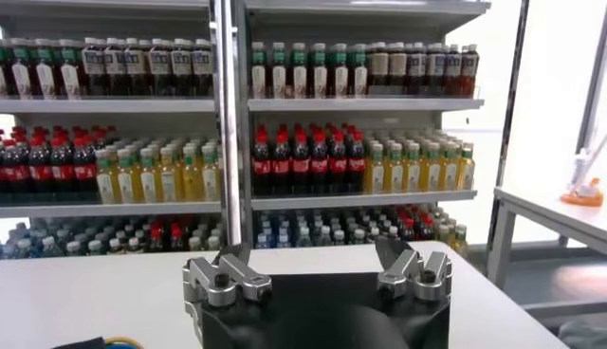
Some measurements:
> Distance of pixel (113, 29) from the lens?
1274 millimetres.
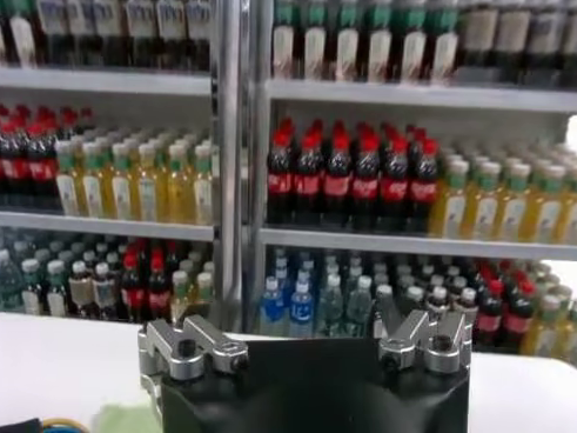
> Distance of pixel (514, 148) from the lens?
1086 millimetres.
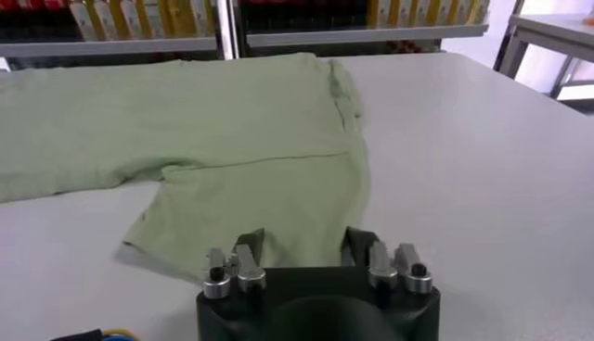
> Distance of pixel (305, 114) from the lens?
353 millimetres.
